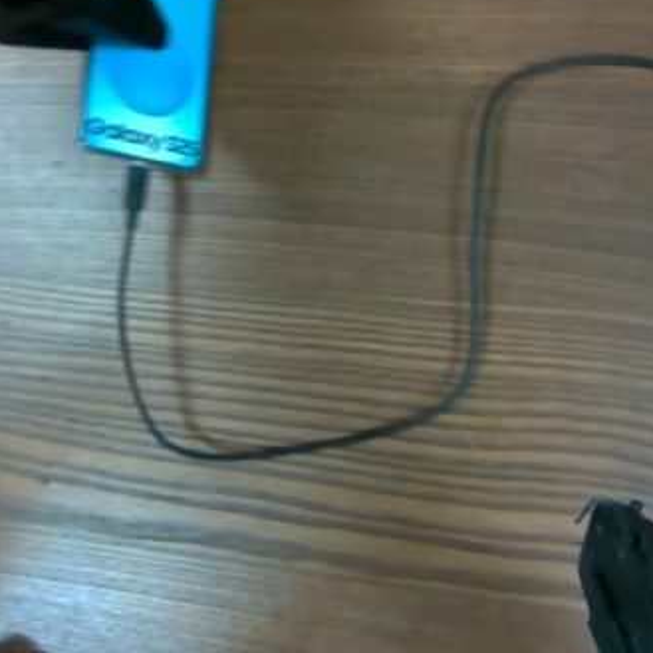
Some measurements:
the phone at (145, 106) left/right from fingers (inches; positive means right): -2.8
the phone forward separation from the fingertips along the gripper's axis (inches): 11.4
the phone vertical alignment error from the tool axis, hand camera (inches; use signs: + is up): +0.7
